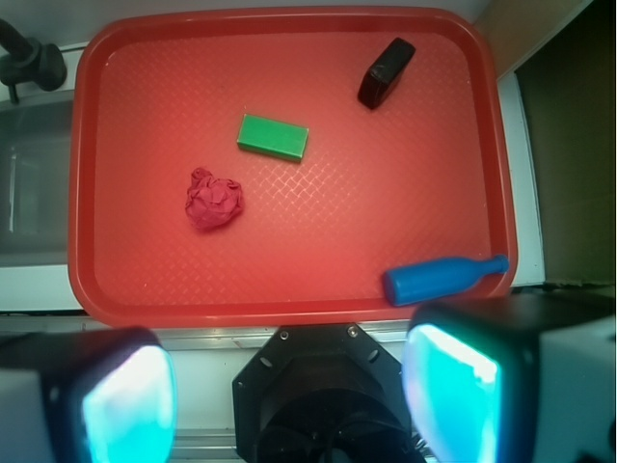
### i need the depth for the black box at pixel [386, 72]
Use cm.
about 27.1 cm

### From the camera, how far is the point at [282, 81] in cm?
about 30.5 cm

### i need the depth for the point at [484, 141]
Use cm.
about 29.9 cm

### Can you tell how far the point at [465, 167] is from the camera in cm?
about 30.3 cm

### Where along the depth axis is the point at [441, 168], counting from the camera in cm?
about 30.2 cm

